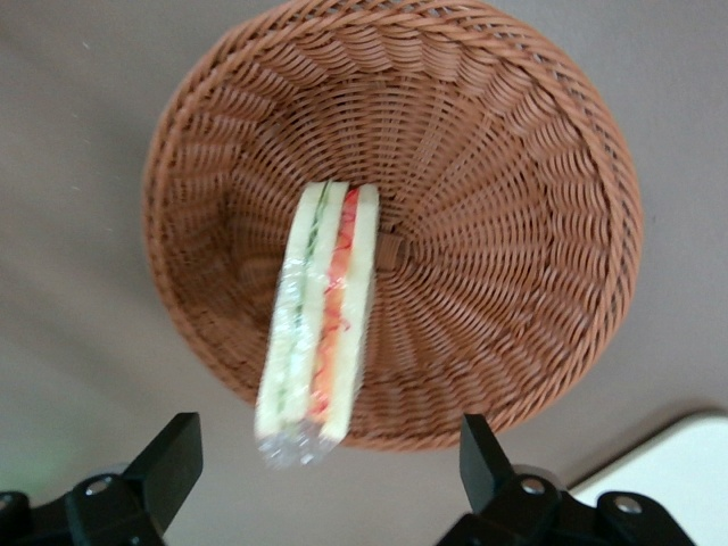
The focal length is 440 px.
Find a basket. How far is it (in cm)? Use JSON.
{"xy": [502, 216], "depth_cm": 28.1}
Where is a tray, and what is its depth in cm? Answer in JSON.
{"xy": [676, 478], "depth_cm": 37.0}
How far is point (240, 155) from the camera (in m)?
0.29
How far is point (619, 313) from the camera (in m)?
0.25
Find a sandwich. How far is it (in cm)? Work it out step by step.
Pixel: (322, 324)
Edge pixels: (296, 459), (346, 182)
Size in pixels = √((346 − 296)² + (459 − 182)²) = 281 px
Actual size ≈ 16.2 cm
Distance from the camera = focal length × actual size ÷ size in pixels = 440 × 16.2 ÷ 281 = 25.4 cm
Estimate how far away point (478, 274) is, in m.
0.30
